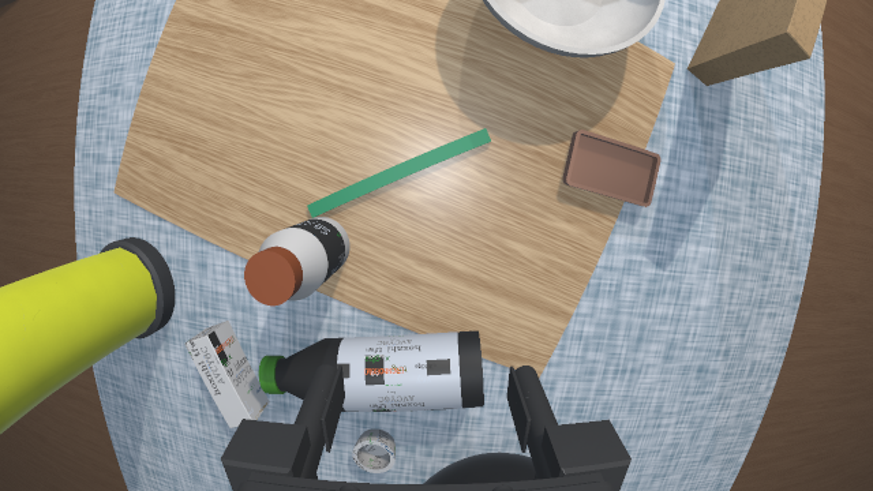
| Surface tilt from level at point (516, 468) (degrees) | 79 degrees |
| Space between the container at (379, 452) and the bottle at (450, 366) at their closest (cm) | 3.9 cm |
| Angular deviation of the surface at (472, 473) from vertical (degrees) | 9 degrees |
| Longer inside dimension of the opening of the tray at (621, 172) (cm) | 6.4 cm |
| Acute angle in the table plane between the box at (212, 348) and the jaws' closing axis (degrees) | 69 degrees |
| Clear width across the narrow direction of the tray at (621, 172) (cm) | 3.5 cm |
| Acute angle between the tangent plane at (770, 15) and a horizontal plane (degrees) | 90 degrees |
